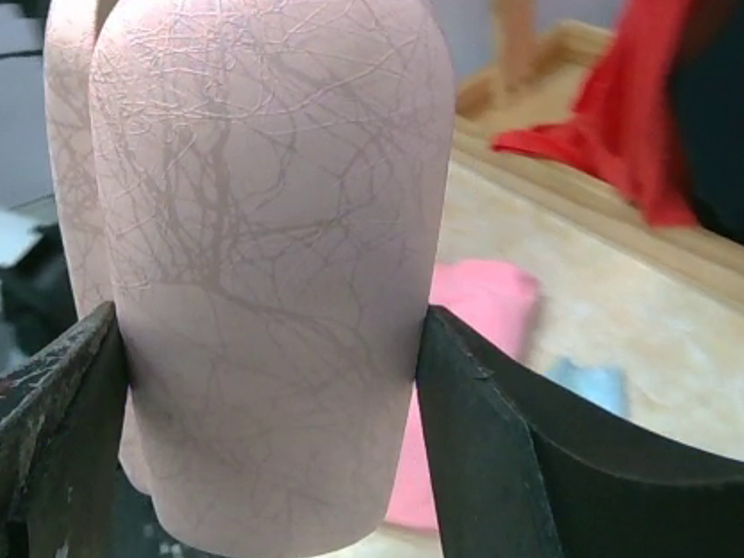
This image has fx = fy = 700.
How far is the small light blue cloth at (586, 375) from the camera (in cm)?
47.9
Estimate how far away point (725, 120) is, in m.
0.451
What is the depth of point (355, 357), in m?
0.131
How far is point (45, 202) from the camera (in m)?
0.824
